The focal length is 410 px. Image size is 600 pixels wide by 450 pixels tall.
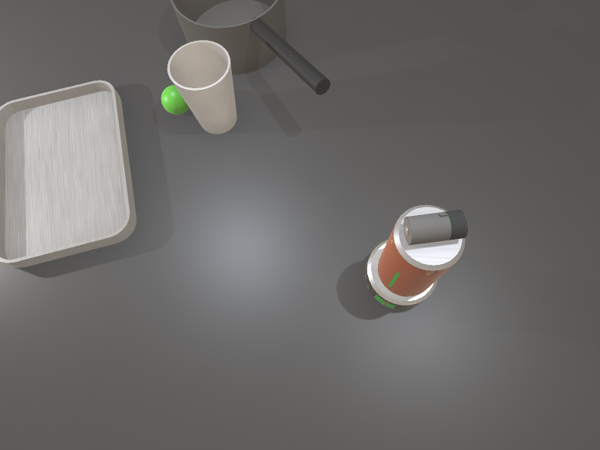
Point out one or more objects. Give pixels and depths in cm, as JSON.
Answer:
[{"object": "cup", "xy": [203, 72], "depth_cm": 58.8}, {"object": "tray", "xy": [60, 175], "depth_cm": 60.6}, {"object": "battery", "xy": [435, 227], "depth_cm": 36.3}, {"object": "ball", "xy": [174, 100], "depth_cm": 60.6}]

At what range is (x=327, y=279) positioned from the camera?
1.758 feet

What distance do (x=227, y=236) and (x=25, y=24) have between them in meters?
0.56

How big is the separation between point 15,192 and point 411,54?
0.64 metres

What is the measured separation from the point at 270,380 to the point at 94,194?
36.0 cm

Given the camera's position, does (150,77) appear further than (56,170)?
Yes

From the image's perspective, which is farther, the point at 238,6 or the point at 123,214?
the point at 238,6

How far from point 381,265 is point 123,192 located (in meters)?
0.38

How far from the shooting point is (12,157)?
622 millimetres

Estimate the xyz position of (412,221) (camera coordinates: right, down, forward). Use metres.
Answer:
(0.099, -0.003, 0.366)

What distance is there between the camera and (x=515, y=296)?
518 mm

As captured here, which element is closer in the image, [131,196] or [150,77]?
[131,196]

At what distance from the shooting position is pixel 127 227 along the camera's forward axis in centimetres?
55.7

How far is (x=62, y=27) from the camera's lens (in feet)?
2.37

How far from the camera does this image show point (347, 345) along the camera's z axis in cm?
50.5

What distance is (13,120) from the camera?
0.65m

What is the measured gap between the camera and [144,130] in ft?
2.08

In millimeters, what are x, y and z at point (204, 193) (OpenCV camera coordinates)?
(-135, -45, 589)
